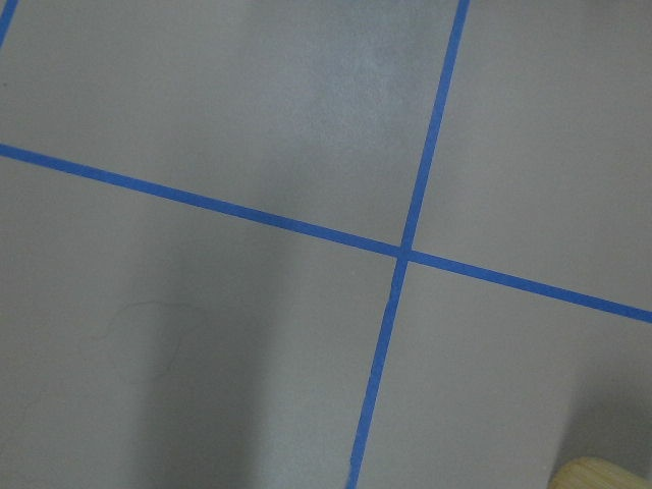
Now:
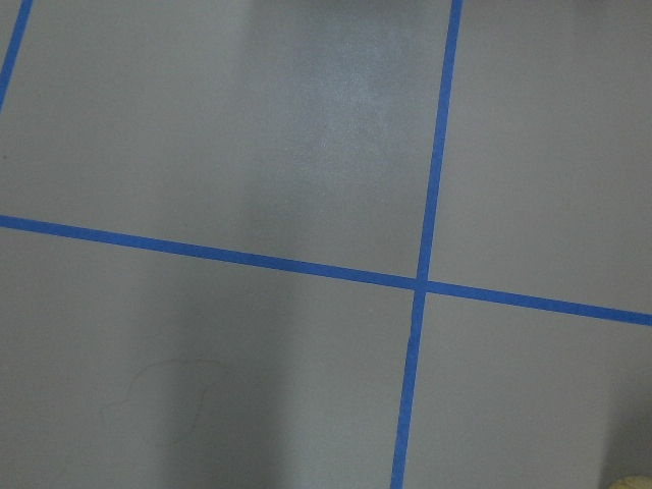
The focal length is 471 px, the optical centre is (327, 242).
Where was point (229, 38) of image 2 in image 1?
out of view
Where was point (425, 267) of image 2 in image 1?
[410, 237]
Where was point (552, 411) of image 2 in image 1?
[517, 386]
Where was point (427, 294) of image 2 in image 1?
[409, 263]
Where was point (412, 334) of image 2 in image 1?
[390, 300]
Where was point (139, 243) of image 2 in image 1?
[131, 185]
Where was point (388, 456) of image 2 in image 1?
[355, 414]
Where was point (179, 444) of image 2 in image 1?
[154, 383]
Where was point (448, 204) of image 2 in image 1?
[439, 177]
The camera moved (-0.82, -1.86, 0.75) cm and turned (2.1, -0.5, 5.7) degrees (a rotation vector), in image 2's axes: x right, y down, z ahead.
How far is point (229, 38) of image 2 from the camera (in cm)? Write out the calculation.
Same point in image 1: out of view, so can't triangulate
Depth ≈ 43.8 cm
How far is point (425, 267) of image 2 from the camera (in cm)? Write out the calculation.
Same point in image 1: (410, 237)
Lens distortion: small
Without the rotation = (410, 237) rotated by (-2.1, 0.5, -5.7) degrees = (414, 246)
Shift in y = 246 - 267 = -21 px
Pixels from centre = 246 - 242 = 4 px
Depth = (focal length × move down - pixels from centre × move ahead) / shift = (471 × (-1.86) - 4 × 0.75) / (-21) = (-876.06 - 3) / (-21) = -879.06 / (-21) = 41.9 cm
